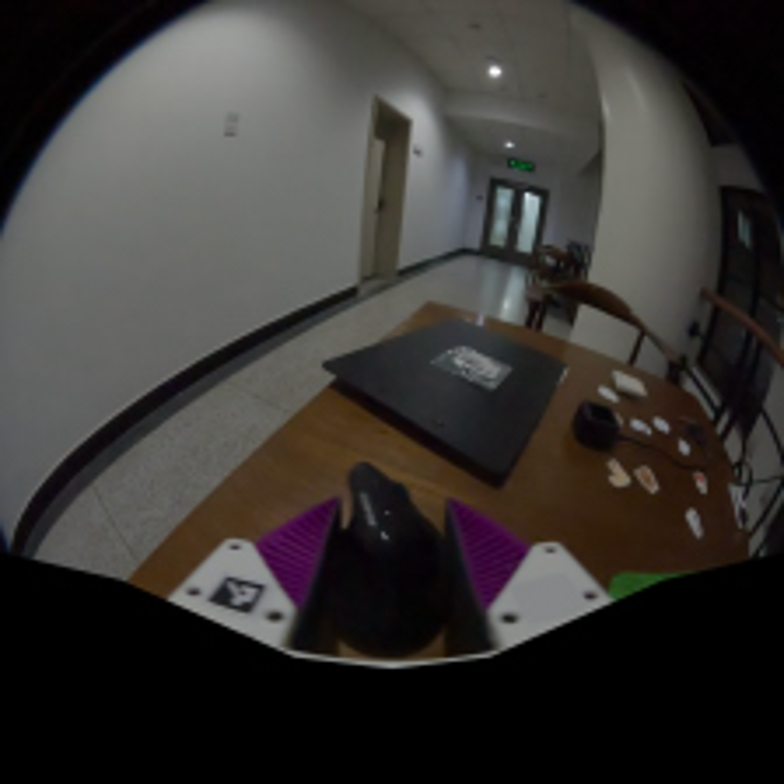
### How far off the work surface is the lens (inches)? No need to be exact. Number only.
8

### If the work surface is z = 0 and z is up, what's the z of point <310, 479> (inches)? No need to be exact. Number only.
0

